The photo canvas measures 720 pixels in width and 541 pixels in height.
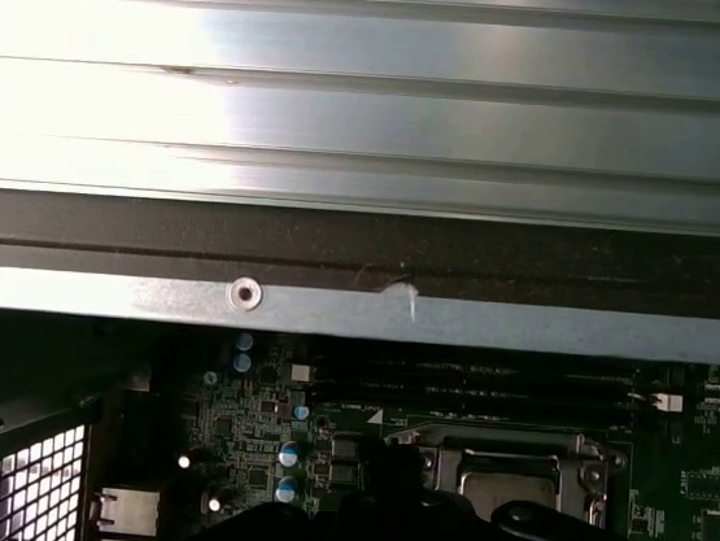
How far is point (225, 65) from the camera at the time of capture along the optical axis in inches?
10.09

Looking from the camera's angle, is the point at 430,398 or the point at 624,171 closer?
the point at 430,398

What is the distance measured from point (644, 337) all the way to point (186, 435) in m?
0.20

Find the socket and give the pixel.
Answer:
(511, 468)

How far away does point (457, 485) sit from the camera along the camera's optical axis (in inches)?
8.31

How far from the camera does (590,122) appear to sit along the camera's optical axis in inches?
9.79

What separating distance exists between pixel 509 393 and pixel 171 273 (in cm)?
17.7

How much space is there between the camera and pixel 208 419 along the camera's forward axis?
224 mm

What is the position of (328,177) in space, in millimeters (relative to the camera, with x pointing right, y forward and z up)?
(-15, 256, 47)

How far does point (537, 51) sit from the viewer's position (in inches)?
9.89

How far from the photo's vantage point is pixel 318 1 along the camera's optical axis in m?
0.25

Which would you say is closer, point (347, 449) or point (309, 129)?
point (347, 449)

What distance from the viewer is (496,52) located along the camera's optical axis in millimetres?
252

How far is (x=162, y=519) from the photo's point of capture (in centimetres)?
20.0

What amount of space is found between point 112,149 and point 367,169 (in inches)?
5.22

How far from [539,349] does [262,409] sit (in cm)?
17.0

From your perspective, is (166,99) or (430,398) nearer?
(430,398)

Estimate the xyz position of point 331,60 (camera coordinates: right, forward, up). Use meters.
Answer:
(-0.014, 0.254, 0.105)
